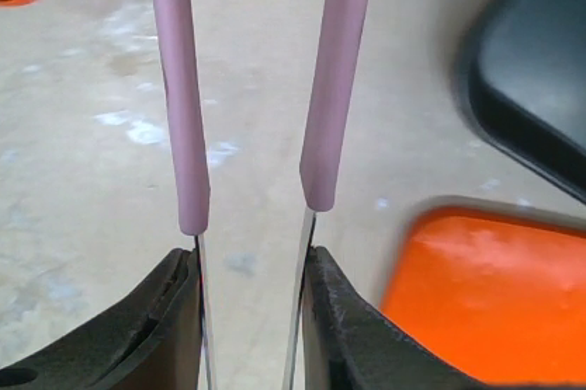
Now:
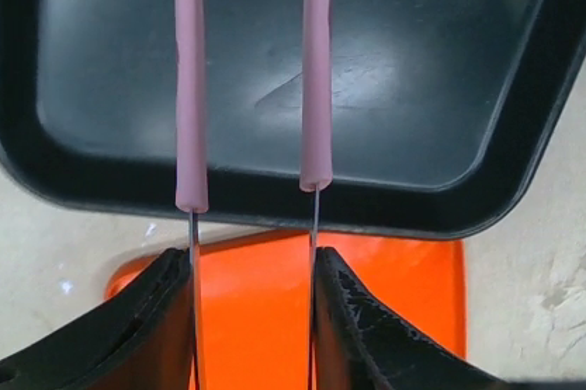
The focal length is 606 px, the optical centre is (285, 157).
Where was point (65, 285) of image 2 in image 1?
[381, 202]
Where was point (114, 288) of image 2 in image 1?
[427, 223]
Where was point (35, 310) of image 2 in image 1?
[341, 213]
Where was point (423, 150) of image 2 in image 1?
out of view
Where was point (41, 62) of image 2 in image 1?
out of view
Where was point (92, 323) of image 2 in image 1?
on the gripper
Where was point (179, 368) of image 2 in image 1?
on the gripper
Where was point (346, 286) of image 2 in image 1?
on the gripper
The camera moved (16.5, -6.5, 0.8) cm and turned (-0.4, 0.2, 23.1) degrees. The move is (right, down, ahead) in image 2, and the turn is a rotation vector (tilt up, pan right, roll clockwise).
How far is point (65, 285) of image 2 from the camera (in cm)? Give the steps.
In image 1: (381, 202)
Lens distortion: small
Corrected for the turn = (381, 202) rotated by (0.4, -0.2, -23.1) degrees = (388, 157)
Parallax in x = 388 - 65 = 323 px
Pixels from centre = 388 - 285 = 103 px
Depth = (focal length * move right - pixels from centre * move ahead) / parallax = (606 * 16.5 - 103 * 0.8) / 323 = (9999 - 82.4) / 323 = 9916.6 / 323 = 30.7 cm
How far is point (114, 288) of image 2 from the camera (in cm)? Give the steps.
In image 1: (427, 223)
Lens distortion: small
Corrected for the turn = (427, 223) rotated by (0.4, -0.2, -23.1) degrees = (438, 158)
Parallax in x = 438 - 114 = 324 px
Pixels from centre = 438 - 285 = 153 px
Depth = (focal length * move right - pixels from centre * move ahead) / parallax = (606 * 16.5 - 153 * 0.8) / 324 = (9999 - 122.4) / 324 = 9876.6 / 324 = 30.5 cm
